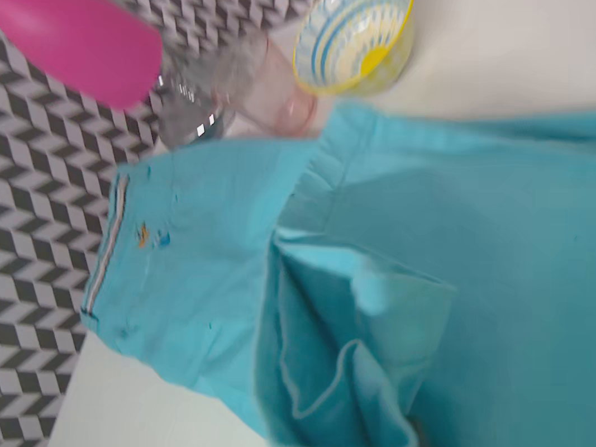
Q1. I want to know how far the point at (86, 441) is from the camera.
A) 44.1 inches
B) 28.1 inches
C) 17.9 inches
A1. C

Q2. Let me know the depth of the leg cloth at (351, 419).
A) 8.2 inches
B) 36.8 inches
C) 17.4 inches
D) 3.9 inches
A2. D

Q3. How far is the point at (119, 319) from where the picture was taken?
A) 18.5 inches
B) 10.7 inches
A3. A

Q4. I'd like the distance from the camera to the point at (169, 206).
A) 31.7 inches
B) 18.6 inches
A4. B

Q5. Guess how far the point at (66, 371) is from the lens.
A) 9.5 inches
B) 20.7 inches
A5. B

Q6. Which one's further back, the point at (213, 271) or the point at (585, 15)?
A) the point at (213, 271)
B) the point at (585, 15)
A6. A

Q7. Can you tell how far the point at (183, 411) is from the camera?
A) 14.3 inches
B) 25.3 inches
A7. A

